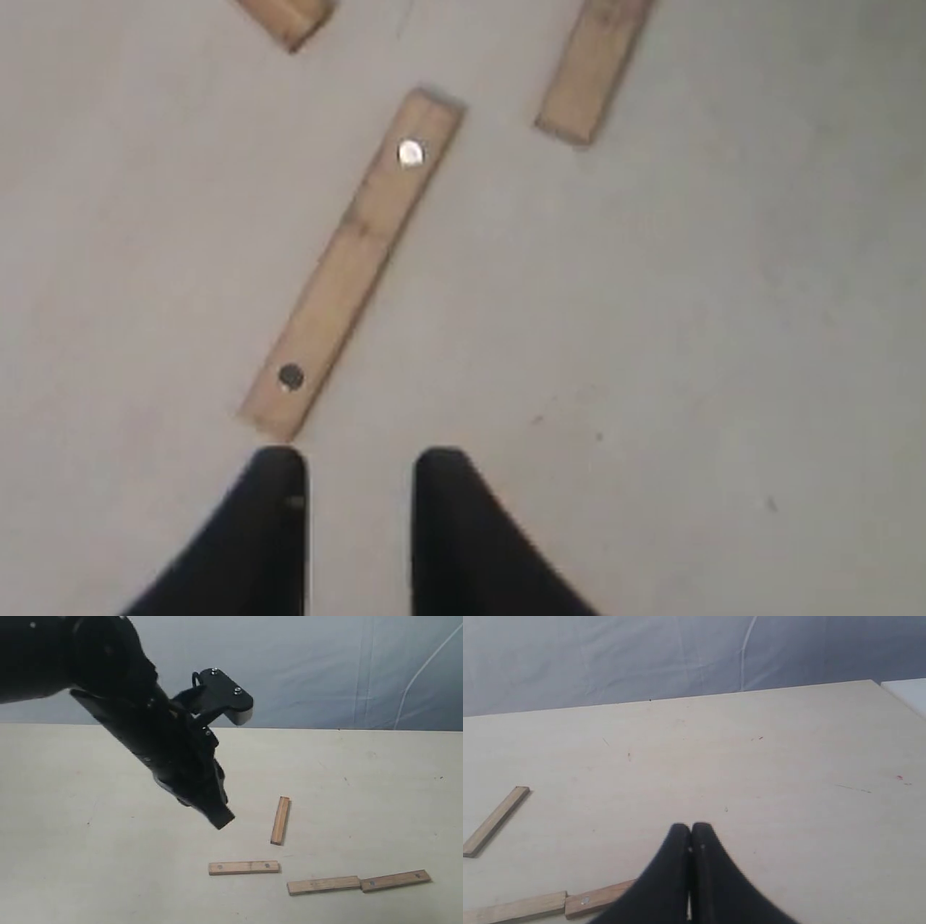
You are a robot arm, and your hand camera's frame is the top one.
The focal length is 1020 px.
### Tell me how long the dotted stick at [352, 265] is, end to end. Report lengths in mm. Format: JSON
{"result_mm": 115}

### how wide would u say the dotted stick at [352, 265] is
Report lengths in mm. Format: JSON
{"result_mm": 19}

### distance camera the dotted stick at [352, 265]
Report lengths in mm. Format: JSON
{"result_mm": 308}

